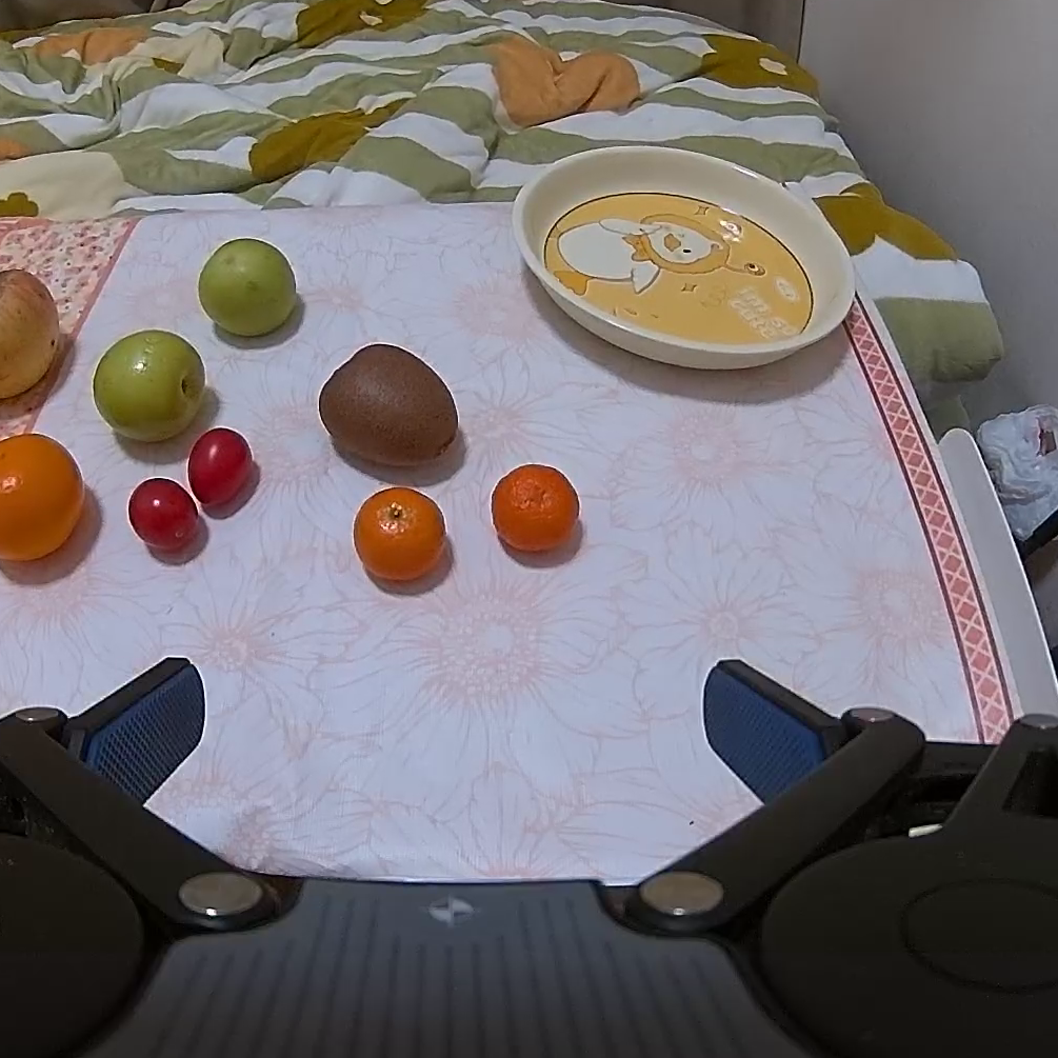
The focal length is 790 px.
Moving the center of a region of interest from the brown kiwi over to the small red fruit at (164, 519), is the horizontal move to the left or right?
Left
To pass between the brown kiwi and the small red fruit at (164, 519) without going around either, which side of the small red fruit at (164, 519) should the fingers skim past, right or left?
Right
If a claw at its widest opening fit the small red fruit at (164, 519) with no room to spare, could it pick up the brown kiwi?
No
